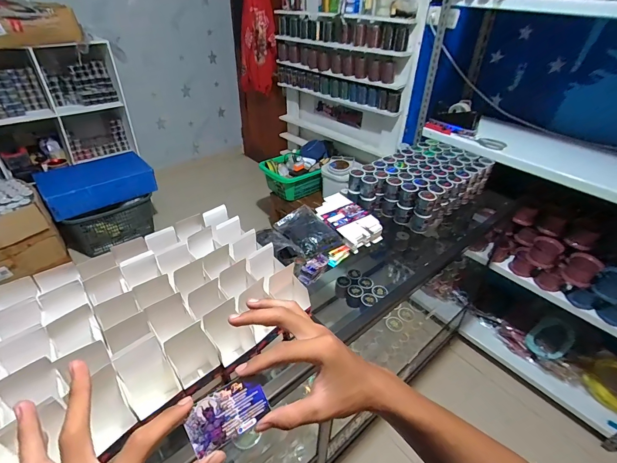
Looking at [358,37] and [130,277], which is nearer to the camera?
[130,277]

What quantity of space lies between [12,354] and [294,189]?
1.700m

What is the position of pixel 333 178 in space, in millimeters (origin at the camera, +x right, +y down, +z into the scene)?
(156, -331, 2017)

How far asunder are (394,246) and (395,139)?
865 millimetres

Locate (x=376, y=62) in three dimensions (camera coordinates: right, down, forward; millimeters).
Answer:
(396, -989, 1885)

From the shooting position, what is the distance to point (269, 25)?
242.9 cm

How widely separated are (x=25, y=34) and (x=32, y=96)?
380mm

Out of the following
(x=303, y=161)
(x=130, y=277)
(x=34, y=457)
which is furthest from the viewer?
(x=303, y=161)

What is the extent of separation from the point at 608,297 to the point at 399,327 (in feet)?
2.745

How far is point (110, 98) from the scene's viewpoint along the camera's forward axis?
2367 millimetres

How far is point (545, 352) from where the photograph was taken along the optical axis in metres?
1.539

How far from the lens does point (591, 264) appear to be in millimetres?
1236

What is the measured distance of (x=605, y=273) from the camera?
1.204 meters

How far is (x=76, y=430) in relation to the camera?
0.791 feet

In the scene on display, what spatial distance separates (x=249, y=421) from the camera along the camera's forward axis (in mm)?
297

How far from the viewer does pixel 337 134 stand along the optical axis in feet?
8.050

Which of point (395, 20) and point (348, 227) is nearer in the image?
point (348, 227)

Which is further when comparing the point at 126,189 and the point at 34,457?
the point at 126,189

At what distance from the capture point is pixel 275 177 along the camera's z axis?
7.090ft

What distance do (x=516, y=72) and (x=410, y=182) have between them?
85.6cm

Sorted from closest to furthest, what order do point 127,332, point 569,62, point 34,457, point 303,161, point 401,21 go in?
point 34,457 → point 127,332 → point 569,62 → point 401,21 → point 303,161

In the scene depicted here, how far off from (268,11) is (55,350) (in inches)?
102.82

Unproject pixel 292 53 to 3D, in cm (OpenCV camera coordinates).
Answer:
(-11.7, -127.1, 231.1)
